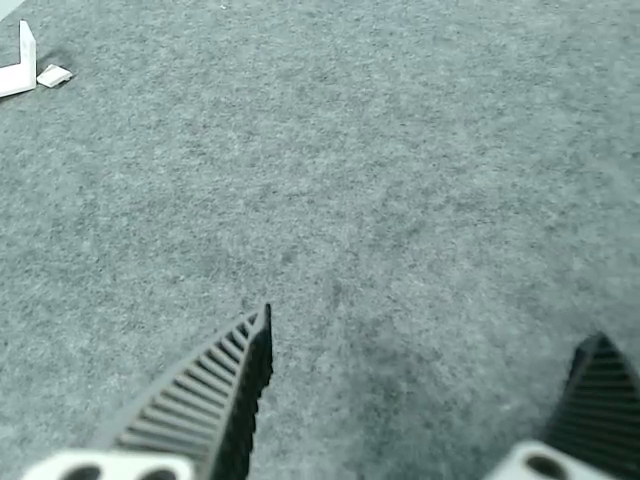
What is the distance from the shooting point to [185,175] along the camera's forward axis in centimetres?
25.0

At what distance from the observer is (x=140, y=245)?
0.750 ft

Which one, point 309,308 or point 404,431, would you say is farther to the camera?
point 309,308

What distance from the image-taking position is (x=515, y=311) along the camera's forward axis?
7.18 inches

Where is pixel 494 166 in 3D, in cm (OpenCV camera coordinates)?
(8.8, -3.7, 22.3)

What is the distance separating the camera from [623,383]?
0.278 feet

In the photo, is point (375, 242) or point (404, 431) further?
point (375, 242)

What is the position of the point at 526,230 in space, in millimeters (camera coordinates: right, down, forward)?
(93, -5, 202)

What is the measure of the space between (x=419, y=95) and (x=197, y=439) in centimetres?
22.8

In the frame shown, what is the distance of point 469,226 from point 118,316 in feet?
0.55

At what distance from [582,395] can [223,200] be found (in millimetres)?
188

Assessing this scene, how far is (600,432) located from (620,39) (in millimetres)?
274

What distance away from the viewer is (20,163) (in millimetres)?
276

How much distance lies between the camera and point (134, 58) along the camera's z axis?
12.62 inches

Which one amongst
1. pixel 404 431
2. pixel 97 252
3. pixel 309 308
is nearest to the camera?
pixel 404 431

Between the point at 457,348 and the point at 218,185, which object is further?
the point at 218,185

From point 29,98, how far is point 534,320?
1.119 ft

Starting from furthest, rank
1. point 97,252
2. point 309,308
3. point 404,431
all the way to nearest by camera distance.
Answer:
point 97,252 → point 309,308 → point 404,431

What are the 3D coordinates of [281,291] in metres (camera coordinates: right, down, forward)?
(-0.016, 0.023, 0.202)

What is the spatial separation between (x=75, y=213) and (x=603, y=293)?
0.26 meters

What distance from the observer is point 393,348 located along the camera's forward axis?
0.594 feet

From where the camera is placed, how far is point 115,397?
0.613ft

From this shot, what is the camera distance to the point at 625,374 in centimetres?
8.7
